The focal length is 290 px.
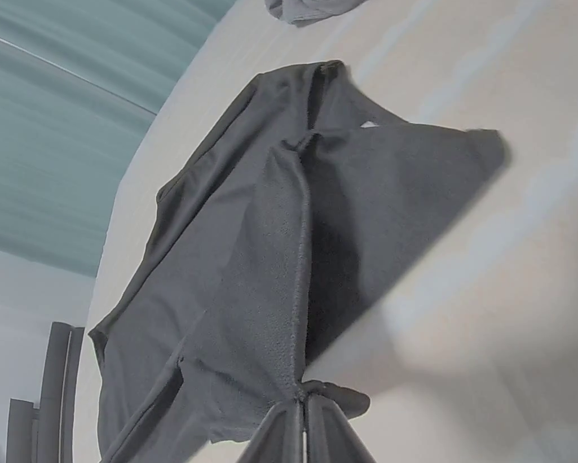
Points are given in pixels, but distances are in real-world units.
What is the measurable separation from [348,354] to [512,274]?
79 mm

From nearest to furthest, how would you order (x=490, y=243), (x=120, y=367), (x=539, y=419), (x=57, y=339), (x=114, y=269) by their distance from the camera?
1. (x=539, y=419)
2. (x=490, y=243)
3. (x=120, y=367)
4. (x=114, y=269)
5. (x=57, y=339)

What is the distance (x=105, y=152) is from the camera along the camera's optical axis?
156.1cm

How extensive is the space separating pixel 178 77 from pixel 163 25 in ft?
0.889

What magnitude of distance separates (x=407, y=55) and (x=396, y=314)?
6.36 inches

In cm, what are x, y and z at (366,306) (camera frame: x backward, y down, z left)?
(-13.0, 3.5, -3.6)

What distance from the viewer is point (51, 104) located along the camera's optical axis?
125.8 cm

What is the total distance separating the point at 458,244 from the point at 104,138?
6.159 ft

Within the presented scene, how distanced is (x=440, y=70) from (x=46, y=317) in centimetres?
279.1

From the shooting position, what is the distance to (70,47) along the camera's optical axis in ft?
3.584

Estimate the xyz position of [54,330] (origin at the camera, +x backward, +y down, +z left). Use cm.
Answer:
(-176.1, 70.7, 176.4)

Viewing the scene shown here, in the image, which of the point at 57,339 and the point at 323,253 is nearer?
the point at 323,253

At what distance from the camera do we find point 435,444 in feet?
0.276

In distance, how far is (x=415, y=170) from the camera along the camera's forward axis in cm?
12.8

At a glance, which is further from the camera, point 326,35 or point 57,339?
point 57,339

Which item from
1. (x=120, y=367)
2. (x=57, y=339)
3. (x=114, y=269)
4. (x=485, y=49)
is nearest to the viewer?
(x=485, y=49)

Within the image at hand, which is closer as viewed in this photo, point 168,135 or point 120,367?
point 120,367

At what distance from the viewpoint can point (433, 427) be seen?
8.8 centimetres

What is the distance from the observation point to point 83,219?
1.891 meters

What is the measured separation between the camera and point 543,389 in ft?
0.218

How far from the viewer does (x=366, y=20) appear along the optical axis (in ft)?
0.709

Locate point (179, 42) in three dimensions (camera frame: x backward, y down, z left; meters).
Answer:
(-1.233, -0.917, 0.532)

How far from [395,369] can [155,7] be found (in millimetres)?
1608
